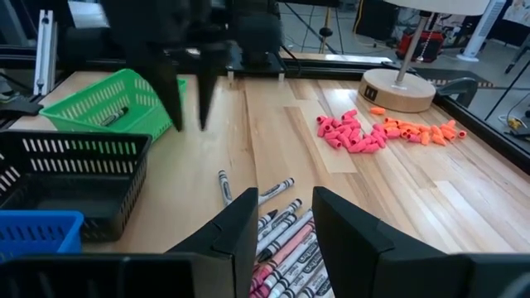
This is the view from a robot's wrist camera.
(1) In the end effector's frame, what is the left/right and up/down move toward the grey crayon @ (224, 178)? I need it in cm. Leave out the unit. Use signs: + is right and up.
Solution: -5.7, -8.6
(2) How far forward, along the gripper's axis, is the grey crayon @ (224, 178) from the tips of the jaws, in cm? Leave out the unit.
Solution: 19.0
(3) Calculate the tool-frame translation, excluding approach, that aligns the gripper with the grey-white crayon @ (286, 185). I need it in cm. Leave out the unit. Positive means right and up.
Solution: 1.6, -9.3
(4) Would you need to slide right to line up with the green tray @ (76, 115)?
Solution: no
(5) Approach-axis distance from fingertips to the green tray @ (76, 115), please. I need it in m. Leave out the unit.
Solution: 0.241
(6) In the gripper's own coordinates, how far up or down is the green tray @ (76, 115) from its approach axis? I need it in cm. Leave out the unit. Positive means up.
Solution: -2.3
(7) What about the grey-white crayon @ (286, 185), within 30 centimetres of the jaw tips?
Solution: yes
